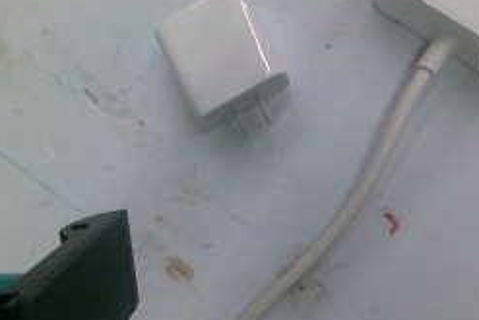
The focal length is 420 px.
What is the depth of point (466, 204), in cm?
20.4
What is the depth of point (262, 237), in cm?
21.8
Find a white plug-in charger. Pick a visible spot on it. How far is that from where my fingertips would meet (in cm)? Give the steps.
Where the fingertips would meet: pixel (315, 253), depth ≈ 11.4 cm
White plug-in charger: pixel (218, 47), depth ≈ 19.1 cm
Forward = object depth - fingertip depth = 19.1 - 11.4 = 7.7 cm
Right of the fingertips ≈ -3.8 cm
Down from the fingertips ≈ -8.8 cm
Total distance = √(forward² + right² + down²) = √(7.7² + (-3.8)² + (-8.8)²) = 12.3 cm
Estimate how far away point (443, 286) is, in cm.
20.7
